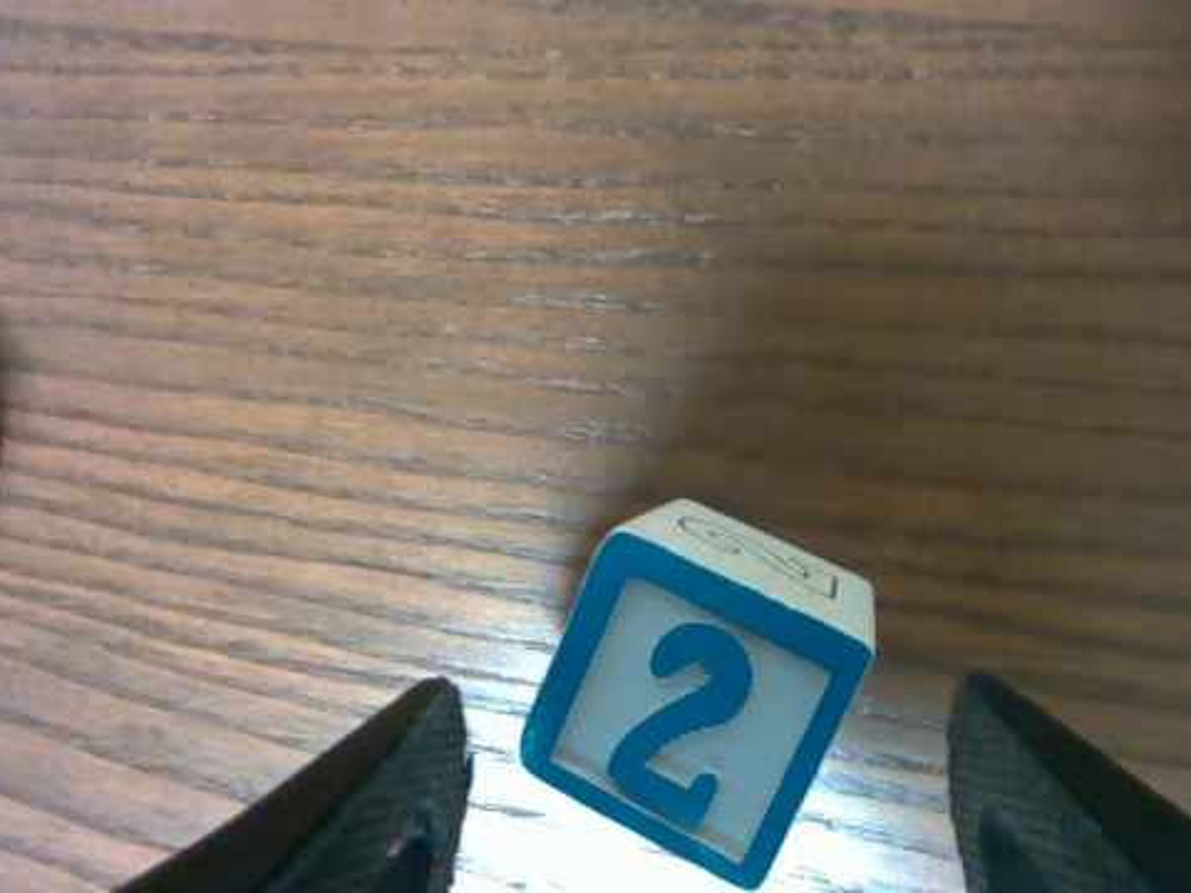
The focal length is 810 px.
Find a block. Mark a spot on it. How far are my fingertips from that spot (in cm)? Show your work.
Where the fingertips would meet: pixel (695, 738), depth ≈ 9.5 cm
Block: pixel (718, 641), depth ≈ 7.9 cm
Ahead = object depth − fingertip depth = 7.9 − 9.5 = -1.6 cm
Right of the fingertips ≈ 0.2 cm
Down from the fingertips ≈ -1.5 cm
Total distance = √(ahead² + right² + down²) = √((-1.6)² + 0.2² + (-1.5)²) = 2.2 cm
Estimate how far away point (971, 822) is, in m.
0.085
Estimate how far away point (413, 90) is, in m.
0.117
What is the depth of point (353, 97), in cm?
11.9
